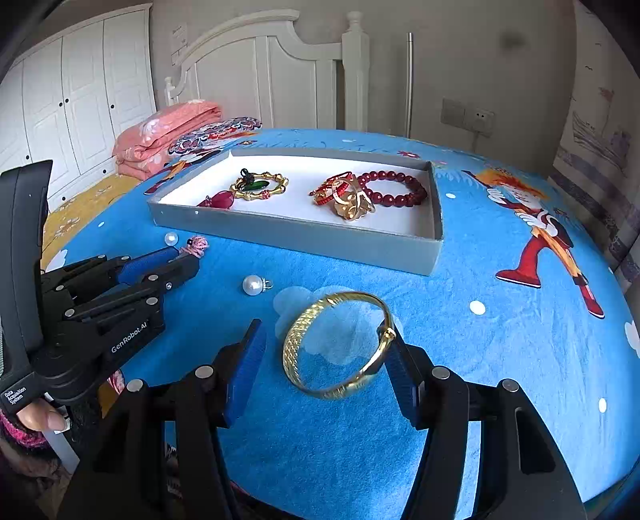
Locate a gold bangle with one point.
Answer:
(340,344)

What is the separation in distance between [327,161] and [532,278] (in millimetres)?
270

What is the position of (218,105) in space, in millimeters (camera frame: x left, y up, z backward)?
(557, 856, -1045)

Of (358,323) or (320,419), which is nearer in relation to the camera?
(320,419)

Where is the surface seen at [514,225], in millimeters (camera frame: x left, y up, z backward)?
(-223, 46, -219)

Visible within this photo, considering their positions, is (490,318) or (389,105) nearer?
(490,318)

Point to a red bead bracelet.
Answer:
[394, 188]

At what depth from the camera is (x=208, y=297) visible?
16.1 cm

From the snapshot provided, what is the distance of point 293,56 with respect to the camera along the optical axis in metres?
0.705

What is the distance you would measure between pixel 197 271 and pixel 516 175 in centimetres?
54.9

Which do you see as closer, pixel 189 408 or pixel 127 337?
pixel 189 408

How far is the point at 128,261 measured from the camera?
14.4 cm

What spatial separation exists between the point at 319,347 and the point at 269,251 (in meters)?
0.093

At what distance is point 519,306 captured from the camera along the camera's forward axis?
5.48 inches

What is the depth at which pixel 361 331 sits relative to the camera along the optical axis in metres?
0.138

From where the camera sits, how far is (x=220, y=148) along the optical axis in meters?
0.452

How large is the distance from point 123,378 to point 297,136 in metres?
0.503

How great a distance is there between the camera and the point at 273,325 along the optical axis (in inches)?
5.66

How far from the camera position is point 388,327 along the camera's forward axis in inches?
4.20
